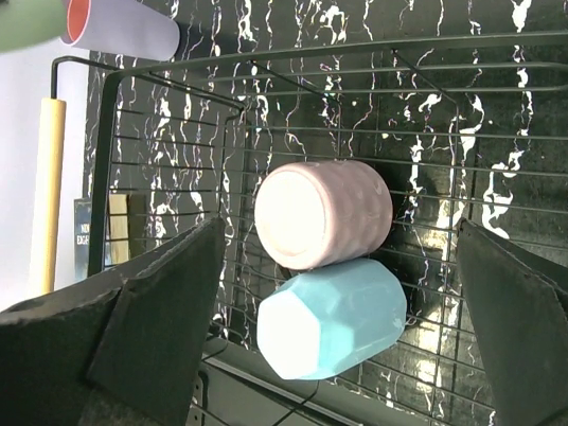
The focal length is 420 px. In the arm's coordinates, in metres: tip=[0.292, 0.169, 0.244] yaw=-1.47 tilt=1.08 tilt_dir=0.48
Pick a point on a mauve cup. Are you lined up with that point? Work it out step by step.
Mauve cup: at (322, 213)
Spot straight below the gripper: (500, 219)
Error right in the image: about -0.096 m
Error up in the image: about 0.006 m
Image right, in the arm's axes = (cos(yaw), sin(yaw)) = (cos(-1.47), sin(-1.47)) = (0.101, -0.995)
Image up, in the arm's axes = (-sin(yaw), cos(yaw)) = (0.995, 0.101)
Move = error right * image right + error up * image up = -0.096 * (0.101, -0.995) + 0.006 * (0.995, 0.101) = (-0.004, 0.096) m
Target = tip + move = (0.292, 0.169) + (-0.004, 0.096) = (0.288, 0.265) m
Length of the move = sqrt((-0.004)^2 + 0.096^2) = 0.096 m
Lined up (within 0.02 m)? 0.096 >= 0.02, so no
